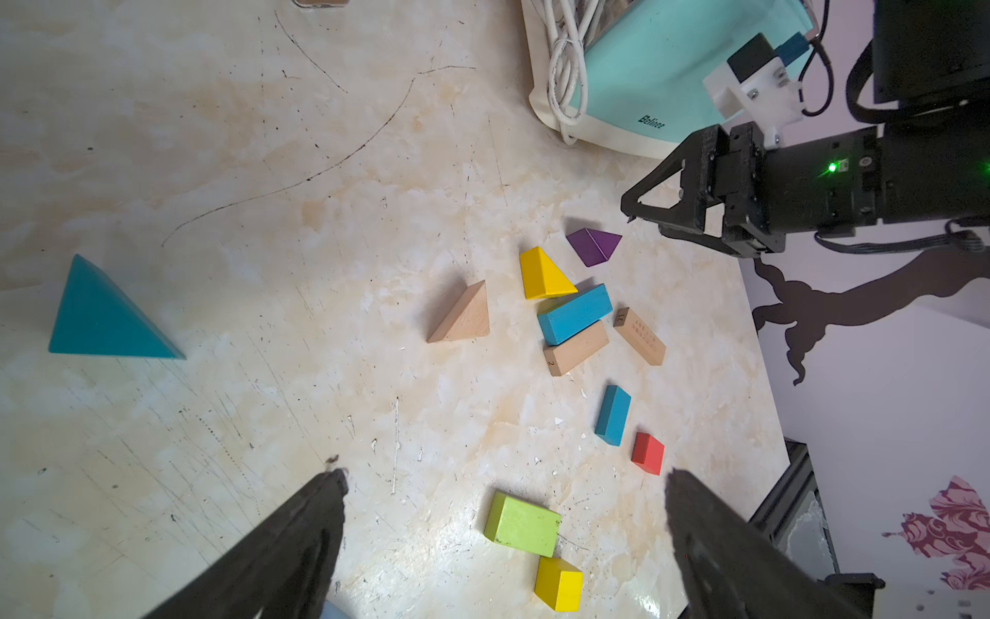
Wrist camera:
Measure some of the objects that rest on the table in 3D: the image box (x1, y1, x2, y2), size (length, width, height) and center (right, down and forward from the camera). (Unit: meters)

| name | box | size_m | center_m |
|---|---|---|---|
| wooden triangular block | [427, 280, 490, 343] | [0.054, 0.029, 0.028] | [-0.024, 0.009, 0.268] |
| yellow triangular block | [520, 247, 578, 300] | [0.051, 0.027, 0.030] | [0.039, -0.024, 0.314] |
| wooden rectangular block | [544, 321, 608, 377] | [0.075, 0.024, 0.015] | [0.078, 0.034, 0.338] |
| blue rectangular block | [538, 284, 612, 346] | [0.088, 0.030, 0.016] | [0.078, 0.004, 0.343] |

